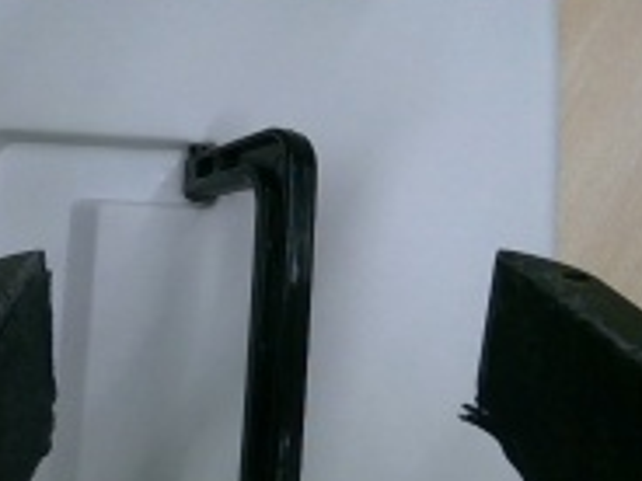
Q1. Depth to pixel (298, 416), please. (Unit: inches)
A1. Approx. 5.3 in

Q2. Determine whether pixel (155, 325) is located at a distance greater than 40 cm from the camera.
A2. No

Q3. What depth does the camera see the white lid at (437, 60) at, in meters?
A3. Approx. 0.194 m

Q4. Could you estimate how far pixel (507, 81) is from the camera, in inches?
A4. Approx. 7.7 in

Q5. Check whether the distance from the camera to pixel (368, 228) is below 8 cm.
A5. No

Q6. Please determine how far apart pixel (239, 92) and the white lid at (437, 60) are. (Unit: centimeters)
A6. Approx. 5.0 cm

